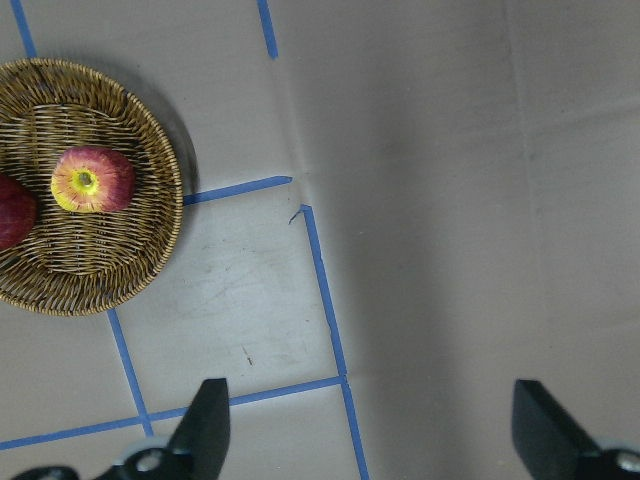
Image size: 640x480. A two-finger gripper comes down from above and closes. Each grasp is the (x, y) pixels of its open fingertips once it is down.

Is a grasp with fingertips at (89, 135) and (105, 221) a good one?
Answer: Yes

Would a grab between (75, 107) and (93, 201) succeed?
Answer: No

